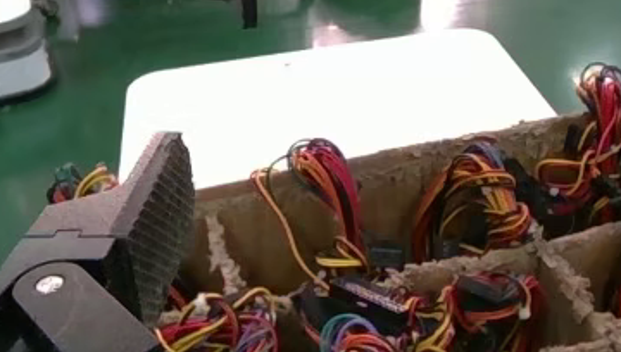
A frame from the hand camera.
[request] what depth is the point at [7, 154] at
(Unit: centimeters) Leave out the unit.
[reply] 230.4
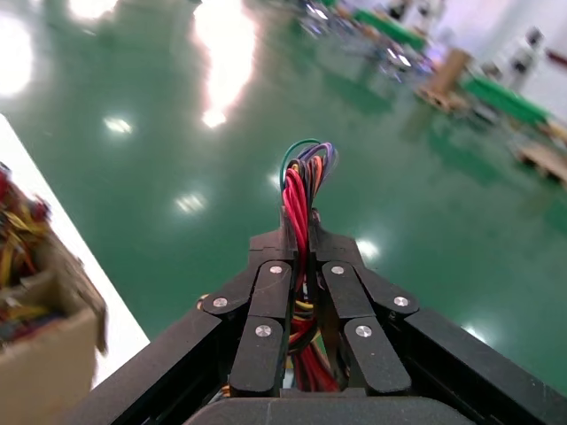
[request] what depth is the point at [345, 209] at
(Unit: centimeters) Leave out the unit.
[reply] 267.2
